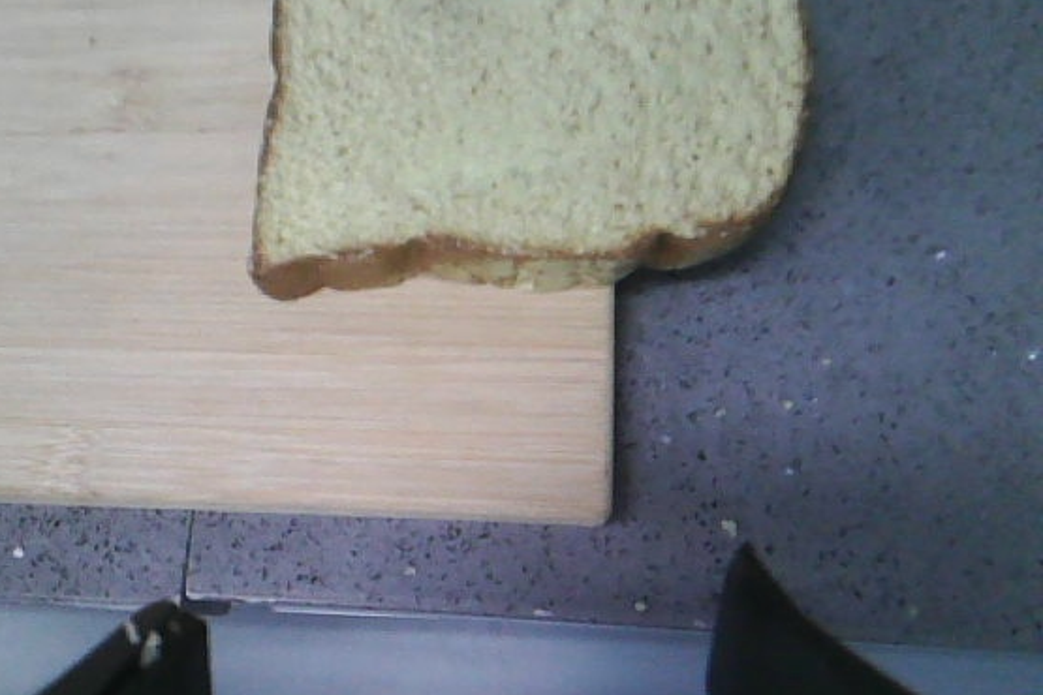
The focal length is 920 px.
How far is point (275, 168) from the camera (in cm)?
24.5
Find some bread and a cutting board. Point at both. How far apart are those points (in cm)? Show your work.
Bread: pixel (544, 134), depth ≈ 23.9 cm
Cutting board: pixel (59, 335), depth ≈ 25.7 cm
Difference in the image plane ≈ 14.1 cm
Depth difference = 25.7 - 23.9 = 1.8 cm
Straight-line distance = √(difference in the image plane² + depth difference²) = √(14.1² + 1.8²) = 14.2 cm
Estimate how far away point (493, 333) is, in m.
0.244
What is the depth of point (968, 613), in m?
0.226
